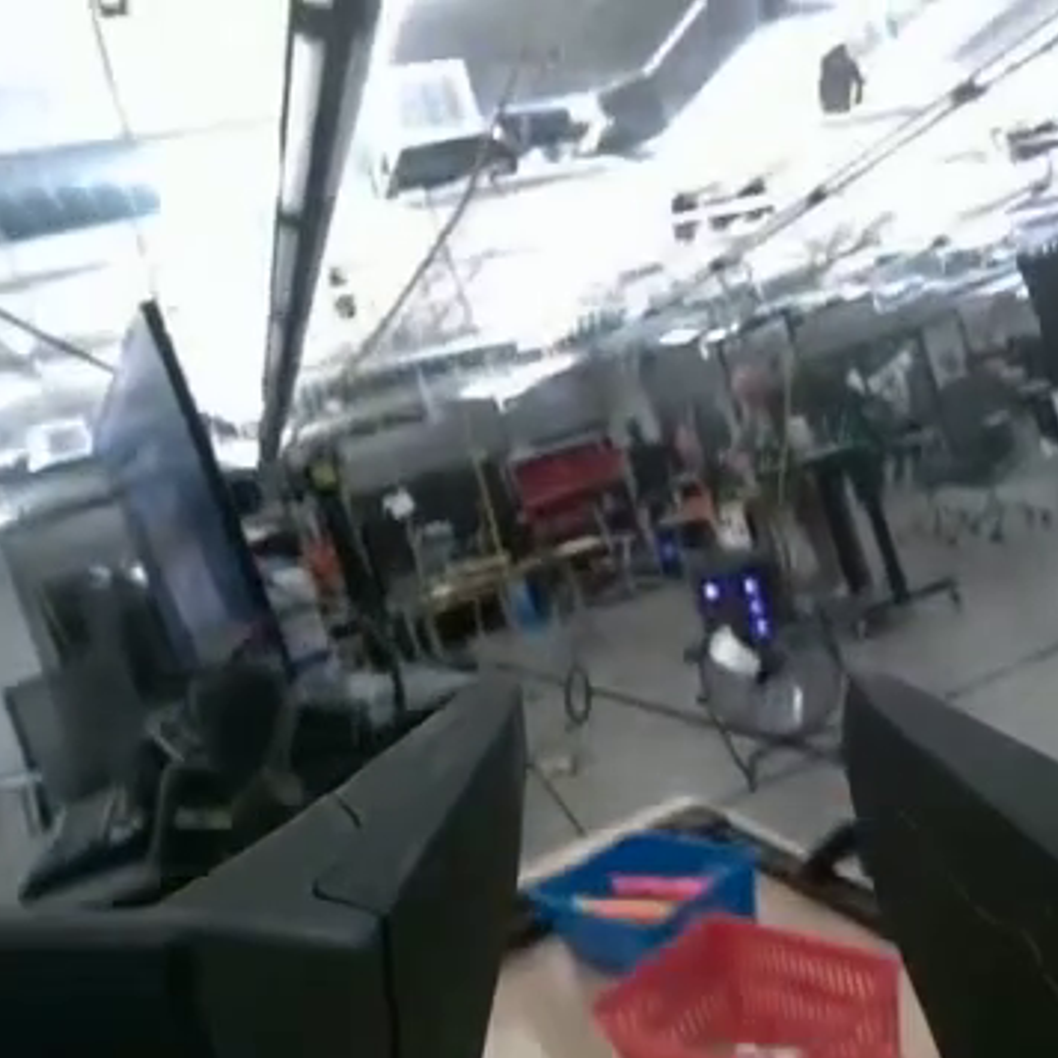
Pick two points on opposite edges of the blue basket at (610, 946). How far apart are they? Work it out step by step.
True size ≈ 15.8 cm
Edges: (557, 933), (749, 853)
Size in the image = √((749 − 557)² + (933 − 853)²) = 208 px
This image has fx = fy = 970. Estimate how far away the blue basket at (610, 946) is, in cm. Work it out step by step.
Depth = focal length × true size ÷ size in the image = 970 × 15.8 ÷ 208 = 73.7 cm
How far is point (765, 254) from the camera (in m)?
4.922
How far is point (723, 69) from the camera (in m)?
4.192
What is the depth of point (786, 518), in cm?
495.0
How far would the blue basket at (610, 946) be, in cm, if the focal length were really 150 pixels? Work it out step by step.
Depth = focal length × true size ÷ size in the image = 150 × 15.8 ÷ 208 = 11.4 cm
